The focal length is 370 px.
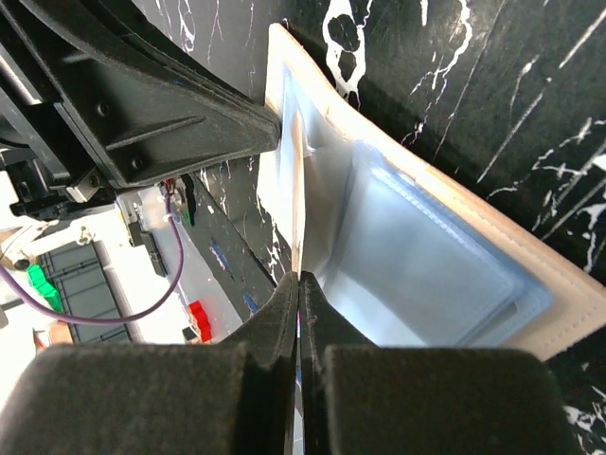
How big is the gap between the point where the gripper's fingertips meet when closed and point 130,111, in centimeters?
11.1

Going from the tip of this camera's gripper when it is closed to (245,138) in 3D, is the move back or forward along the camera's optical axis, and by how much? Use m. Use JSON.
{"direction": "forward", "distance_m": 0.028}

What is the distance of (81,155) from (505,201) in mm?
179

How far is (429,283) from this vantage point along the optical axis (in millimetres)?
127

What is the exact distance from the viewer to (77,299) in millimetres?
2420

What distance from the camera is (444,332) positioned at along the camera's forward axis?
0.424 ft

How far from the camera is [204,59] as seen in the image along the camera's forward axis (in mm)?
241

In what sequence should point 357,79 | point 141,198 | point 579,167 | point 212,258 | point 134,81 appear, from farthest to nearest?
point 141,198, point 212,258, point 134,81, point 357,79, point 579,167

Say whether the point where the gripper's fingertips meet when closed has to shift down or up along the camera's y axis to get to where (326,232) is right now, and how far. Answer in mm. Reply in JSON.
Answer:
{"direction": "up", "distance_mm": 19}

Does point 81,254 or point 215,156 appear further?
point 81,254

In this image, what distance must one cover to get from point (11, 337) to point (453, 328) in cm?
291.1

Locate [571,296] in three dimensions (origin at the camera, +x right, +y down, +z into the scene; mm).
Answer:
(65, 16, 89)

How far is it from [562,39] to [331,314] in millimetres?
81

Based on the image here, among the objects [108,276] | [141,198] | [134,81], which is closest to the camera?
[134,81]

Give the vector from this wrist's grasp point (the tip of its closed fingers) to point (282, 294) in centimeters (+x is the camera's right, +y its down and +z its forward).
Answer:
(-0.5, 0.0, -3.4)

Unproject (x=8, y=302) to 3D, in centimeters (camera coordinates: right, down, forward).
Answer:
(-196.6, 47.5, 244.1)

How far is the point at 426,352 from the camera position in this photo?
0.033 metres

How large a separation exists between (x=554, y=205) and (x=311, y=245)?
99mm

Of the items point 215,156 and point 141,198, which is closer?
point 215,156

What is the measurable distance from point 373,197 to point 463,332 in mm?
55

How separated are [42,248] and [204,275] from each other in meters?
1.114

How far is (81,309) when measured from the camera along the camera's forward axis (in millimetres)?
2380

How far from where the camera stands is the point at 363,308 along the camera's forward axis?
17.1 centimetres

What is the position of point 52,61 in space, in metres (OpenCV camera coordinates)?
(-0.100, -0.068, 0.146)

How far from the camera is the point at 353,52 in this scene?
12.9 cm

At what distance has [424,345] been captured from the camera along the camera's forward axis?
14.2 centimetres

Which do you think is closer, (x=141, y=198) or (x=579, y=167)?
(x=579, y=167)
